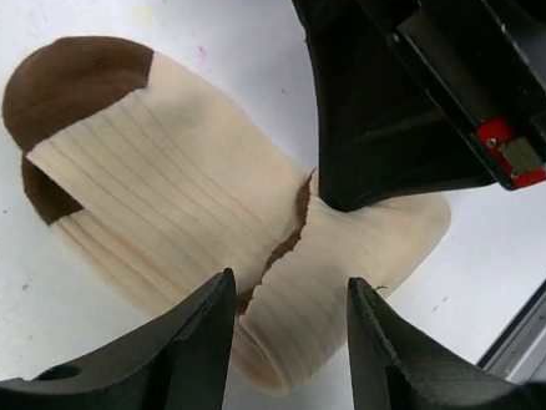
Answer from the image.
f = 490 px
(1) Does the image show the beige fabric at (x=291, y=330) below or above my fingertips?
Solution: below
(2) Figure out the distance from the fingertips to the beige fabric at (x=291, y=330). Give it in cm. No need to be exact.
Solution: 2 centimetres
